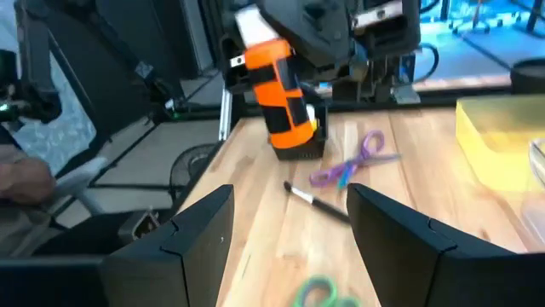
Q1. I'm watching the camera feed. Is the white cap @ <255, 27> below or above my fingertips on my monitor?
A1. above

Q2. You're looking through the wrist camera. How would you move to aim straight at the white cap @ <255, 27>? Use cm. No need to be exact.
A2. left: 2 centimetres; up: 7 centimetres

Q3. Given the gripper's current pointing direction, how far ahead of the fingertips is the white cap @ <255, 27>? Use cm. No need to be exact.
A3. 11 centimetres

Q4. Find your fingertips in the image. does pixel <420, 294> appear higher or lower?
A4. lower

